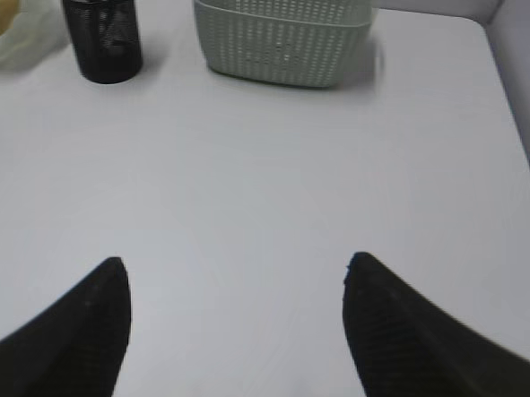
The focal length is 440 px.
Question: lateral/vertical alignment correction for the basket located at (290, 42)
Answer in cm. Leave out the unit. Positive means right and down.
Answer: +6.0, -3.0

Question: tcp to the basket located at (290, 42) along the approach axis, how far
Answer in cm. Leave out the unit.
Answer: 39.2

